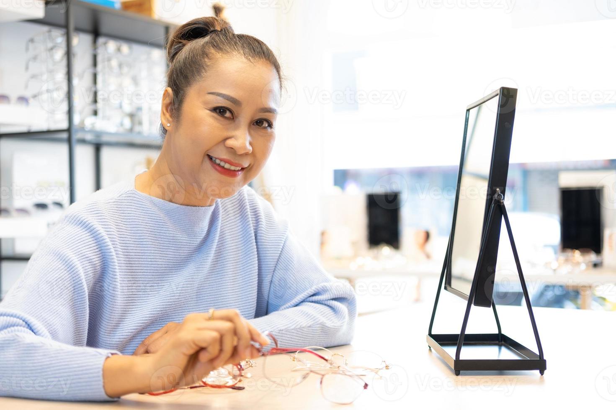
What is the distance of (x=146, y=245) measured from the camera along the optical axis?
1010 millimetres

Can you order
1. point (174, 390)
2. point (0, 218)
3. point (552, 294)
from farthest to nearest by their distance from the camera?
point (552, 294) > point (0, 218) > point (174, 390)

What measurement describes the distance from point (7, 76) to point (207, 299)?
1.85 m

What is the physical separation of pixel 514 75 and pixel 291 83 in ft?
4.46

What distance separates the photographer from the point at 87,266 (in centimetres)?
91

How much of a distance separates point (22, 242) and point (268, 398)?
2.01 meters

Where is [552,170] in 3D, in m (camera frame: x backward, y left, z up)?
(-3.24, -1.34, 0.19)

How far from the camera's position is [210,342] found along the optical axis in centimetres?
68

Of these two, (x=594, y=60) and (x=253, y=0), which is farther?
(x=253, y=0)

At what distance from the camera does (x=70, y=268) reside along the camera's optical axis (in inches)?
34.4

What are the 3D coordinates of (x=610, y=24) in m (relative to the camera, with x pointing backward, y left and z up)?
(-3.02, -1.55, 0.93)

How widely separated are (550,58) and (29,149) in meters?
2.60

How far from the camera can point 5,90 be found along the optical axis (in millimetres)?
2424

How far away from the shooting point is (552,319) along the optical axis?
129 cm

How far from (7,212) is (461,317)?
1.87 m

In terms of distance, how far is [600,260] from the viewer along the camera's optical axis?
2705 mm

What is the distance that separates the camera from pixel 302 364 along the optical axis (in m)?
0.92

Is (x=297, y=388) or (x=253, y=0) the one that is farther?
(x=253, y=0)

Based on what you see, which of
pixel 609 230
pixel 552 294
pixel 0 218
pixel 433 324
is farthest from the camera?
pixel 552 294

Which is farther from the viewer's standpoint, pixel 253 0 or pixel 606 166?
pixel 253 0

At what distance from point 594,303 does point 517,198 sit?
680 millimetres

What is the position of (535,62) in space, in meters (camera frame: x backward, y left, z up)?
(-3.15, -1.22, 0.77)

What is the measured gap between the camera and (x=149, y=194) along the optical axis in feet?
3.51
